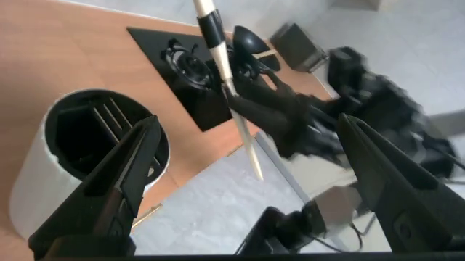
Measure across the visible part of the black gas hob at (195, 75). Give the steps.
True size ≈ 41.3 cm
Edges: (162, 31), (227, 119)
Apparent size = √((227 - 162)² + (119 - 31)²) = 109 px
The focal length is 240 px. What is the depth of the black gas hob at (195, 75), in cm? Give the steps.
Distance from the camera = focal length × true size / apparent size = 240 × 41.3 / 109 = 90.9 cm
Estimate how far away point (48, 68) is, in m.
0.48
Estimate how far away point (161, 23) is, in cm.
91.9
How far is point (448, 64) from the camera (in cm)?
171.4
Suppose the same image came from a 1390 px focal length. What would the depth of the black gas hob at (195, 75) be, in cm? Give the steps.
Distance from the camera = focal length × true size / apparent size = 1390 × 41.3 / 109 = 526.7 cm
